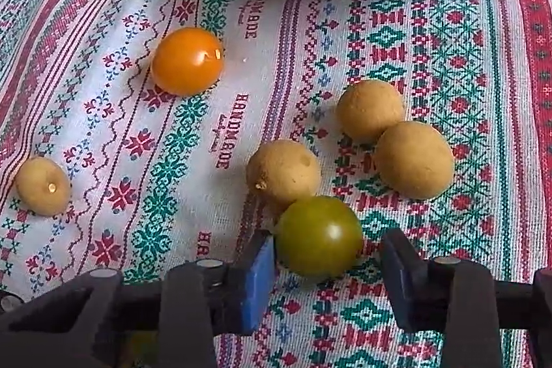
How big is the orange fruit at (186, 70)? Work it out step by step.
True span ≈ 3.3 cm
Opposite edges: (186, 27), (186, 97)
Span in pixels = 97 - 27 = 70 px
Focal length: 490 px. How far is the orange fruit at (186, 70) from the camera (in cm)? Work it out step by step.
Distance = focal length · true span / span in pixels = 490 · 3.3 / 70 = 23.1 cm
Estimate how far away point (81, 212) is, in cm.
20.1
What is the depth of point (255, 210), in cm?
18.4
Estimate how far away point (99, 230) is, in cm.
19.4
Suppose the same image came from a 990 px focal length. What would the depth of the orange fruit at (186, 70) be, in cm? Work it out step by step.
Distance = focal length · true span / span in pixels = 990 · 3.3 / 70 = 46.7 cm
